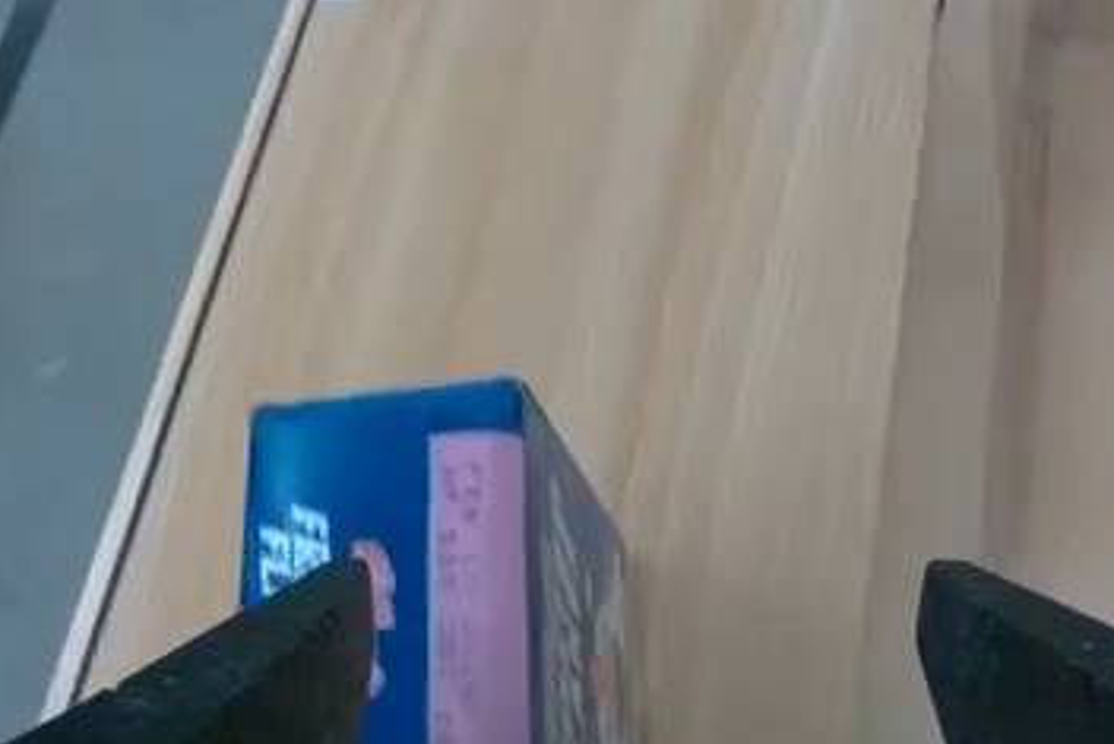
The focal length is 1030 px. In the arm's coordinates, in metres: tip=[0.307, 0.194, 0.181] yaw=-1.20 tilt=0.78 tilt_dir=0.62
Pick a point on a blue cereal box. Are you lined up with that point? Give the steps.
Blue cereal box: at (438, 650)
Going straight down, the gripper lands at: (749, 737)
Error right in the picture ~ -0.029 m
Error up in the picture ~ -0.002 m
Picture right, in the arm's axes = (cos(yaw), sin(yaw)) = (cos(-1.20), sin(-1.20)) = (0.362, -0.932)
Picture up, in the arm's axes = (-sin(yaw), cos(yaw)) = (0.932, 0.362)
Move = error right * picture right + error up * picture up = -0.029 * (0.362, -0.932) + (-0.002) * (0.932, 0.362) = (-0.012, 0.026) m
New position = tip + move = (0.307, 0.194) + (-0.012, 0.026) = (0.295, 0.220) m
Distance to move = sqrt((-0.012)**2 + 0.026**2) = 0.029 m
Lined up (within 0.02 m)? 0.029 >= 0.02, so no
